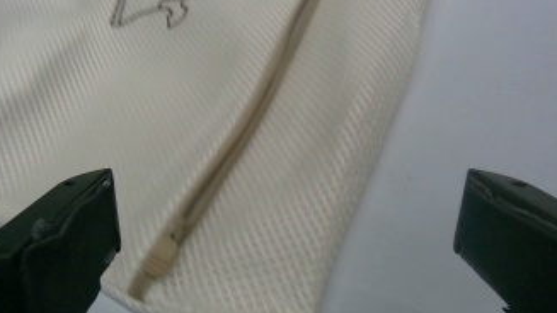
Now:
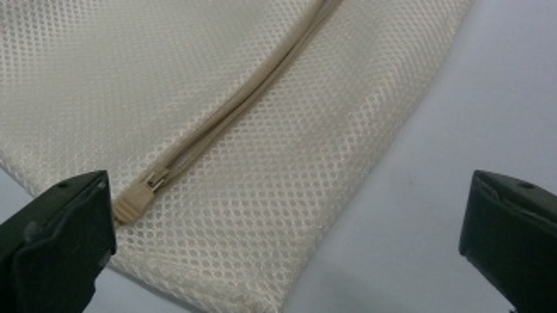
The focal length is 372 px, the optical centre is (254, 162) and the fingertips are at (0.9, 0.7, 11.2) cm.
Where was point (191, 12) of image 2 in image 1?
[176, 68]
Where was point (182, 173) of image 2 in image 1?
[198, 220]
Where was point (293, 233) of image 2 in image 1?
[309, 252]
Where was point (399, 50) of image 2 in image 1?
[371, 56]
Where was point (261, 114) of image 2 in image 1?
[258, 148]
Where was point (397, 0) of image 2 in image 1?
[359, 9]
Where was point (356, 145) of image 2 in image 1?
[349, 157]
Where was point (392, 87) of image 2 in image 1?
[371, 94]
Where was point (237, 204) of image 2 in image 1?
[253, 237]
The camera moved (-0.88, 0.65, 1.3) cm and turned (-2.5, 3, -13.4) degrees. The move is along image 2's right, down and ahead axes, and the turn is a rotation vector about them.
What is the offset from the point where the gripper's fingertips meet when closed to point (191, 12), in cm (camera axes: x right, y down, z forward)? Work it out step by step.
Match in image 1: (176, 68)
Lens distortion: small
Corrected for the turn = (176, 68) rotated by (2.5, -3, 13.4) degrees = (181, 31)
Parallax in y = 31 - 12 = 19 px
Pixels from centre = 31 - 162 = -131 px
Depth = (focal length × move down - pixels from centre × move ahead) / parallax = (372 × 0.65 - (-131) × 1.3) / 19 = (241.8 - (-170.3)) / 19 = 412.1 / 19 = 21.7 cm
Right of the camera = (x - centre x) × depth / focal length = (191 - 254) × 21.7 / 372 = -3.7 cm
Down from the camera = (y - centre y) × depth / focal length = (12 - 162) × 21.7 / 372 = -8.8 cm
Offset = (right, down, depth) - fingertips = (-3.7, -8.8, 21.7) - (0.9, 0.7, 11.2) = (-4.6, -9.5, 10.5) cm
Is that point where the fingertips would close? no
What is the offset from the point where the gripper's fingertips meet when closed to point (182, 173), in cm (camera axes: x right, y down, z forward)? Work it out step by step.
Match in image 1: (198, 220)
Lens distortion: small
Corrected for the turn = (198, 220) rotated by (2.5, -3, 13.4) degrees = (168, 187)
Parallax in x = 168 - 182 = -14 px
Pixels from centre = 168 - 254 = -86 px
Depth = (focal length × move right - pixels from centre × move ahead) / parallax = (372 × (-0.88) - (-86) × 1.3) / (-14) = (-327.36 - (-111.8)) / (-14) = -215.56 / (-14) = 15.4 cm
Right of the camera = (x - centre x) × depth / focal length = (182 - 254) × 15.4 / 372 = -3.0 cm
Down from the camera = (y - centre y) × depth / focal length = (173 - 162) × 15.4 / 372 = 0.5 cm
Offset = (right, down, depth) - fingertips = (-3.0, 0.5, 15.4) - (0.9, 0.7, 11.2) = (-3.9, -0.2, 4.2) cm
Is that point where the fingertips would close? no
